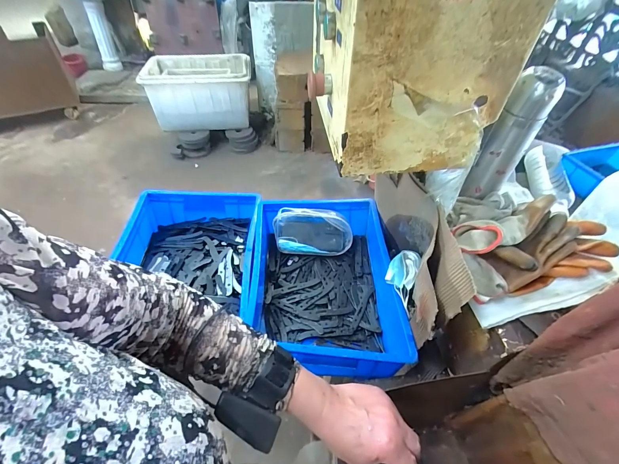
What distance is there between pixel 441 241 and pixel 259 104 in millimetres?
2371

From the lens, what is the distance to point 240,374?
0.334 meters

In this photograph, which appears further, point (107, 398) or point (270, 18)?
point (270, 18)

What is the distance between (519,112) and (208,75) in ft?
5.924

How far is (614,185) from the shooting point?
48.4 centimetres

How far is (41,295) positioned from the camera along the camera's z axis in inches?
7.23

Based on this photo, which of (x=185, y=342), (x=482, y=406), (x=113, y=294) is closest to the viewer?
(x=113, y=294)

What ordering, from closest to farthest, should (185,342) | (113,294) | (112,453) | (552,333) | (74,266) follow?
(112,453) < (74,266) < (113,294) < (185,342) < (552,333)

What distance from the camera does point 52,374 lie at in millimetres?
160

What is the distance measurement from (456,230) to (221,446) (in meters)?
0.454

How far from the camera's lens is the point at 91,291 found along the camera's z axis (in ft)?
0.749

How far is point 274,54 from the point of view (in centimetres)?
228.7

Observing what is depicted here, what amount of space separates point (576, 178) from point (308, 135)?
1783mm

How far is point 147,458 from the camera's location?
170 millimetres

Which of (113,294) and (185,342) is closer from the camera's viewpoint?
(113,294)

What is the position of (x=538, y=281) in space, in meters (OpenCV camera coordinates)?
(0.346, 0.075, 0.464)

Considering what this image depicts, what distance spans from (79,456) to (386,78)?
1.301ft

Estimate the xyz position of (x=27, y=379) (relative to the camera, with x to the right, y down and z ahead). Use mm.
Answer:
(-138, 72, 150)

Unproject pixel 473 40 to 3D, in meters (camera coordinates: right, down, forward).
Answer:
(0.174, -0.203, 0.326)

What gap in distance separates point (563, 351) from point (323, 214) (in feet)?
1.703

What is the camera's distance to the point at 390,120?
381 mm

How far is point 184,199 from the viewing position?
809mm

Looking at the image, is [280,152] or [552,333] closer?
[552,333]
